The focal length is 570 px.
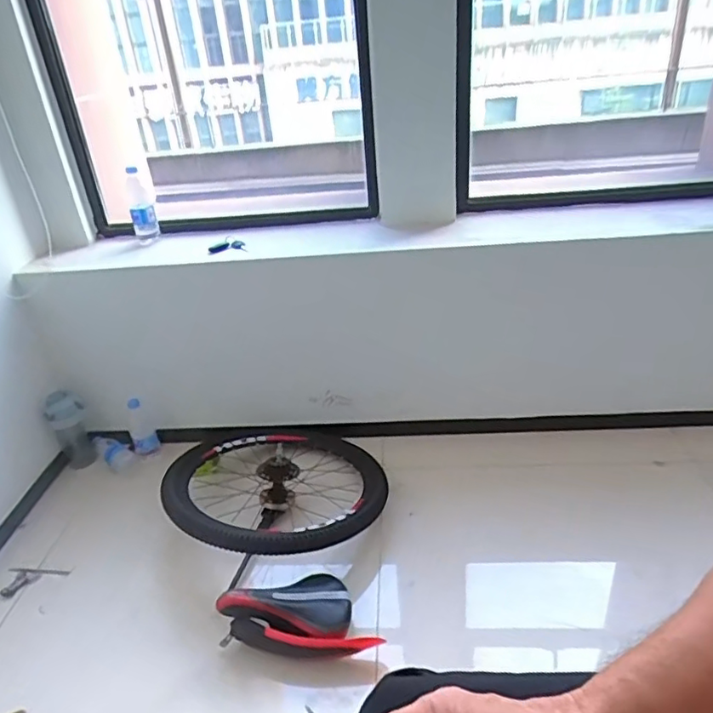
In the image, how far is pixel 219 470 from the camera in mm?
1421

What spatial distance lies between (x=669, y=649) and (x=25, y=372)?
146.1cm

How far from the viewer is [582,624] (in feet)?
8.145

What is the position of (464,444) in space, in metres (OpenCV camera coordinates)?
(0.302, 0.245, 1.583)

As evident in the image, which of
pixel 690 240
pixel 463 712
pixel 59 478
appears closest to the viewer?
pixel 463 712

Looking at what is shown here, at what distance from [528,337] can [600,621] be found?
1.623 metres

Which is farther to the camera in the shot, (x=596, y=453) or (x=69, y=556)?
(x=596, y=453)

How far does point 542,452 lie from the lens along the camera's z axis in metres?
1.532

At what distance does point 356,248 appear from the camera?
1.339 metres

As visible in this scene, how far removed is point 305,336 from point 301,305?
0.095m

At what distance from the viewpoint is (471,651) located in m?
2.619

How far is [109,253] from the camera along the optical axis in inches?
58.23

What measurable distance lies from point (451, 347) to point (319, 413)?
1.356ft

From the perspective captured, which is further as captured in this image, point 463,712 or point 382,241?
point 382,241

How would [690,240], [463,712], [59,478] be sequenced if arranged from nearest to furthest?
[463,712], [690,240], [59,478]

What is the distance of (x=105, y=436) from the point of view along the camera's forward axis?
161.5cm

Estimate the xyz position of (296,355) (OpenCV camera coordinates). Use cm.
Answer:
(-16.2, -0.3, 154.0)

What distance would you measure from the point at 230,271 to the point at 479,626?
81.28 inches

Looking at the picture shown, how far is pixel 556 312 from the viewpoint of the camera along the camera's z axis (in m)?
1.456

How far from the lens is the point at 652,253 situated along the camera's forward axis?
4.323 ft

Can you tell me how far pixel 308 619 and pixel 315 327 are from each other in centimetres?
71.9

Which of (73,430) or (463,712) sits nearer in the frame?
(463,712)

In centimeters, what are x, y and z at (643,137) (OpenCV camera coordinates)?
(99.7, -76.1, 197.6)
